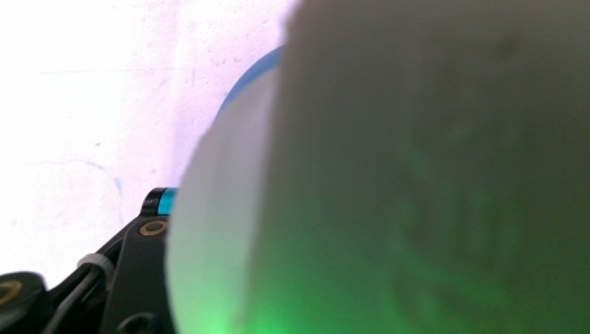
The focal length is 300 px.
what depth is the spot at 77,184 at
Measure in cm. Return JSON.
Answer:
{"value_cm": 22.7}
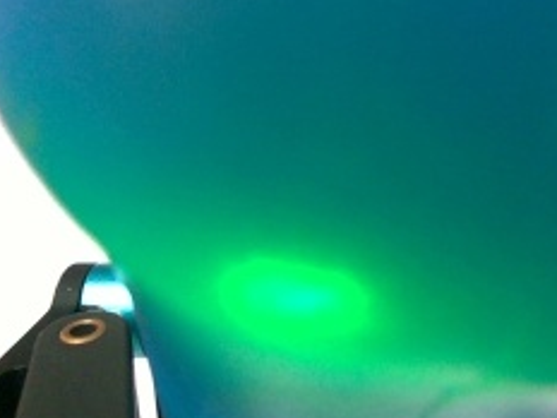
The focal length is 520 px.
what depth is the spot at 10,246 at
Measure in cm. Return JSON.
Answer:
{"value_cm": 20.8}
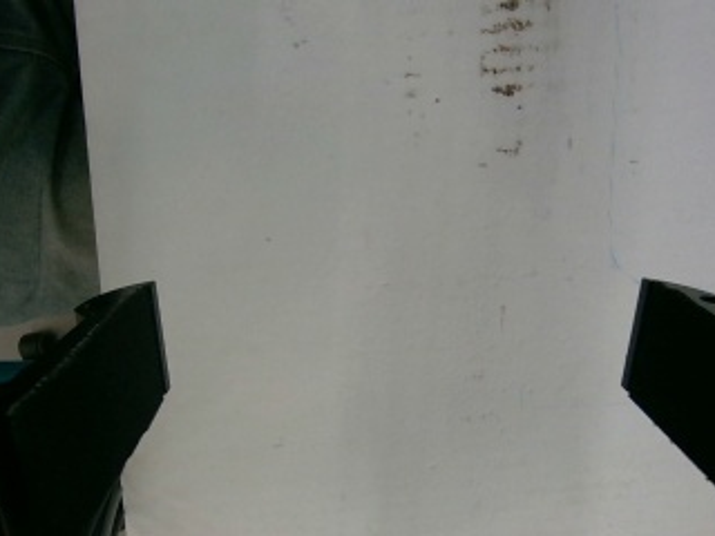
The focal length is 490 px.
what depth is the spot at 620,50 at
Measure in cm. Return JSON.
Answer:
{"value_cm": 27.5}
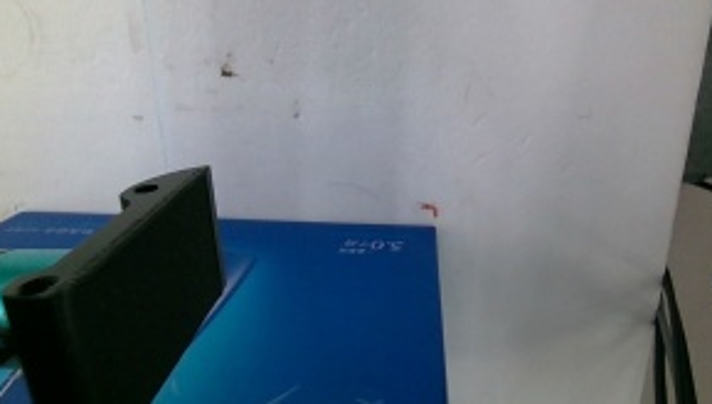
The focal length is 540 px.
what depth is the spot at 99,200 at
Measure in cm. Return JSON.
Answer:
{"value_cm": 33.1}
